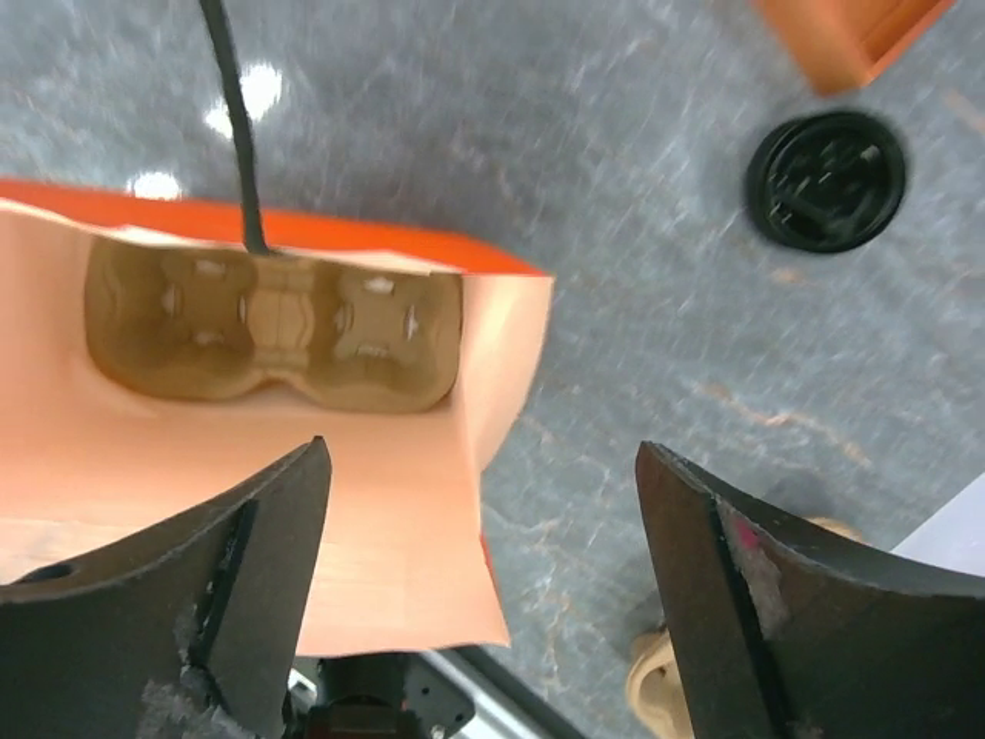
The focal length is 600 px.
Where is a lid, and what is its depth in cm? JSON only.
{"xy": [825, 177], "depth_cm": 39.2}
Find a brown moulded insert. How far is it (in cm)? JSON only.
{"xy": [186, 324], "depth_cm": 36.7}
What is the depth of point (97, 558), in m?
0.081
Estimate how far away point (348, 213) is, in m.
0.392
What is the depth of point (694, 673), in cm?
10.8
